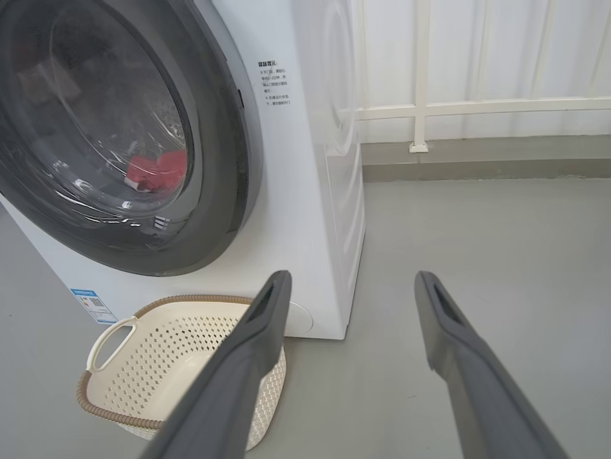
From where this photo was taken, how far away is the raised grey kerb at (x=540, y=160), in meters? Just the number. 1.061
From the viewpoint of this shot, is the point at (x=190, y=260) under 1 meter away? yes
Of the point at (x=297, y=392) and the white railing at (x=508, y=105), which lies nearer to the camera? point at (x=297, y=392)
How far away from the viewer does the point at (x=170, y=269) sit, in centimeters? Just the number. 53.0
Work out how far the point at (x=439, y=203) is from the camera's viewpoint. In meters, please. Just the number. 1.067
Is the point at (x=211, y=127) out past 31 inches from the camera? no
